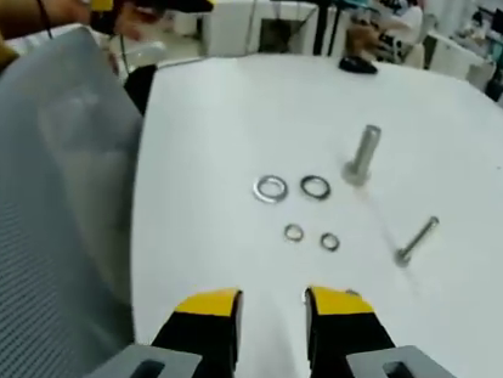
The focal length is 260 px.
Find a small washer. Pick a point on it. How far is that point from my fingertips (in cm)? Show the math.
Where the fingertips would meet: at (272, 293), depth: about 12.5 cm
Small washer: at (310, 181), depth: about 27.2 cm
Forward = object depth - fingertip depth = 27.2 - 12.5 = 14.7 cm
Right of the fingertips: about 4.5 cm
Down from the fingertips: about -5.5 cm
Straight-line distance = sqrt(forward^2 + right^2 + down^2) = sqrt(14.7^2 + 4.5^2 + (-5.5)^2) = 16.3 cm
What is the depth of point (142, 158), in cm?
27.7
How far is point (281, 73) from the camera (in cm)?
49.2
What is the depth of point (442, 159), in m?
0.335
